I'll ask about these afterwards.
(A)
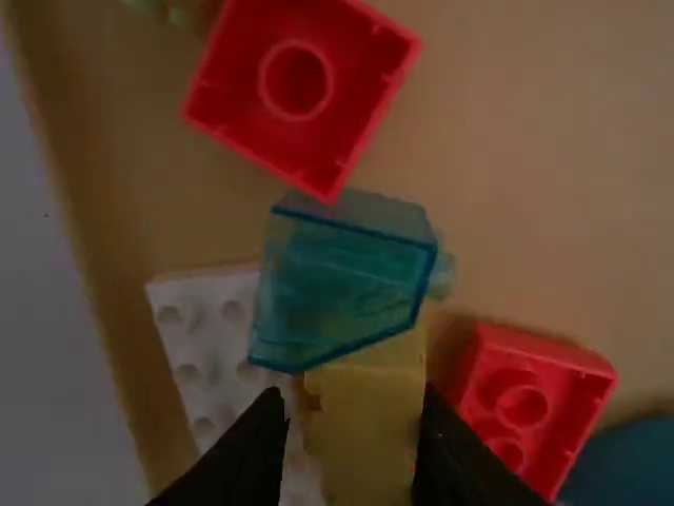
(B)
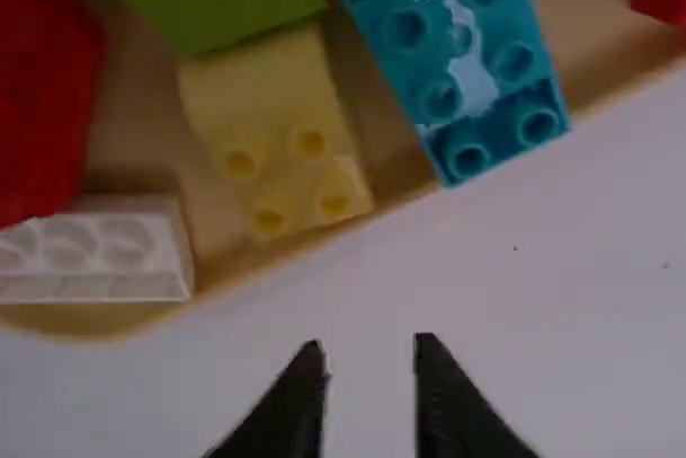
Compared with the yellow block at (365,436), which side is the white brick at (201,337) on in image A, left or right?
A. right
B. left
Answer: B.
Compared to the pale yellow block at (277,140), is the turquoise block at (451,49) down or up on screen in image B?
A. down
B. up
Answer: B.
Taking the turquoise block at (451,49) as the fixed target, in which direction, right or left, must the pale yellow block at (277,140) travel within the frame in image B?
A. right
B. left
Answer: A.
